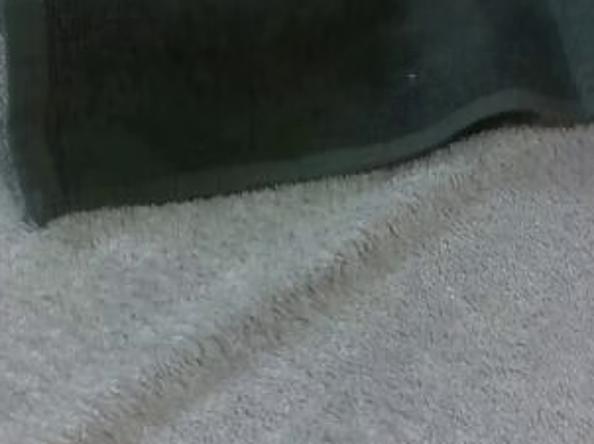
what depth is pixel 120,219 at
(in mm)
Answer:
384
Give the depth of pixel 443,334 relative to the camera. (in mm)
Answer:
381
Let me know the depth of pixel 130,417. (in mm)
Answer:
355
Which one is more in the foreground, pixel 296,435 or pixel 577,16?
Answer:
pixel 296,435
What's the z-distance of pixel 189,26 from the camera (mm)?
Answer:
374
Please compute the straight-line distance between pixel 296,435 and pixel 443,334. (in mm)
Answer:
59
